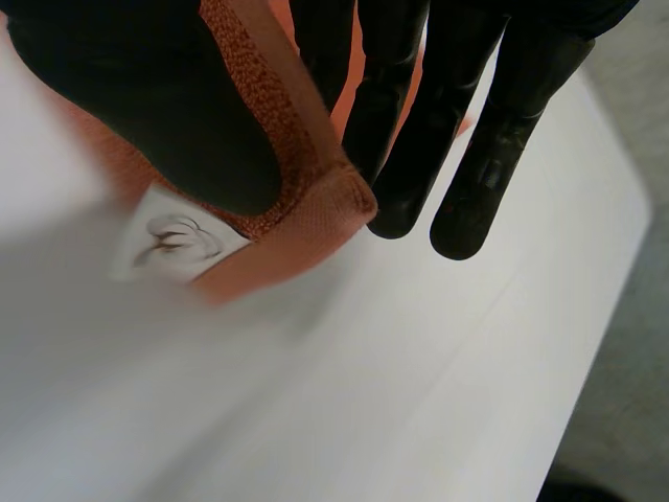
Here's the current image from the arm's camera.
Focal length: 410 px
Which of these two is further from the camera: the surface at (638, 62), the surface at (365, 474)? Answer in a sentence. For the surface at (638, 62) versus the surface at (365, 474), the deeper object is the surface at (638, 62).
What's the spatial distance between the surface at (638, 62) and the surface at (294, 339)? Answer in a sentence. From the surface at (638, 62) to the surface at (294, 339) it is 63.0 centimetres.
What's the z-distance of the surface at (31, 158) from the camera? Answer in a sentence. The picture puts the surface at (31, 158) at a depth of 16.2 centimetres.
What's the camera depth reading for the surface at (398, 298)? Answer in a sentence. Seen from the camera, the surface at (398, 298) lies at a depth of 26.5 centimetres.
